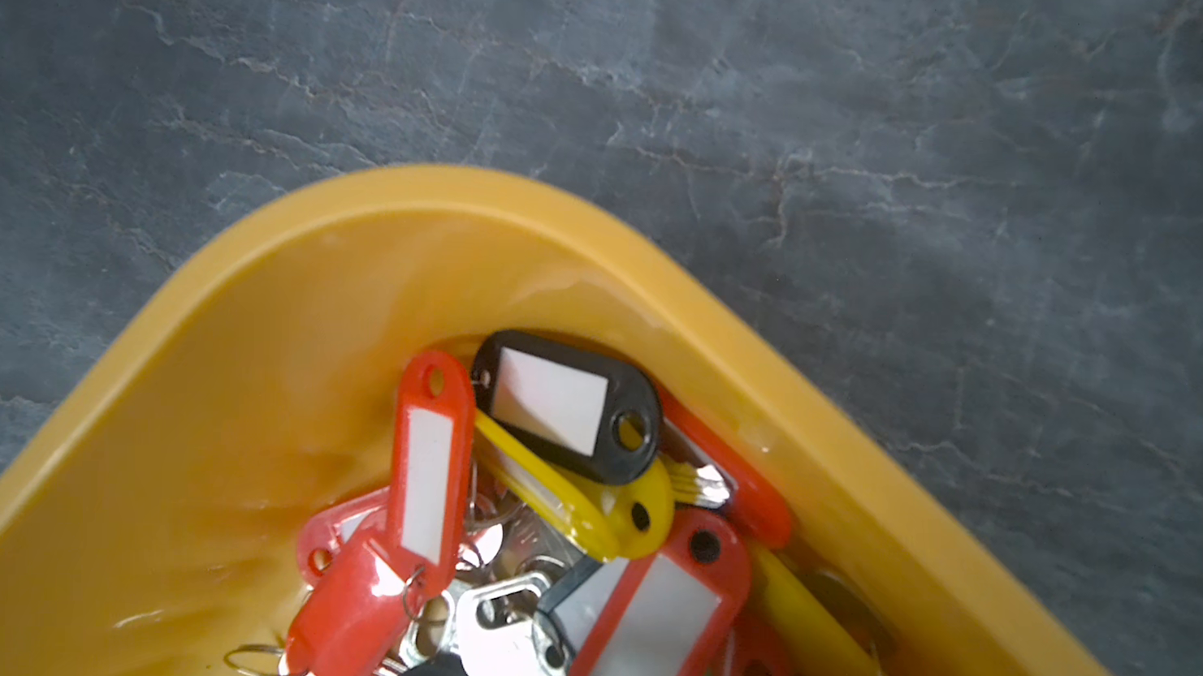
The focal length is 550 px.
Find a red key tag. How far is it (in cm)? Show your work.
Position in the image: (653, 643)
Edge pixels: (606, 603), (711, 663)
Size in the image = √((711 - 606)² + (663 - 603)²) = 121 px
True size ≈ 2.1 cm
Depth = focal length × true size / size in the image = 550 × 2.1 / 121 = 9.5 cm
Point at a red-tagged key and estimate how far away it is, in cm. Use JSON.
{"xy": [755, 508], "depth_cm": 9.6}
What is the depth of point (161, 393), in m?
0.09
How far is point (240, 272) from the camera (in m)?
0.08
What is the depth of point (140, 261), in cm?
15.9
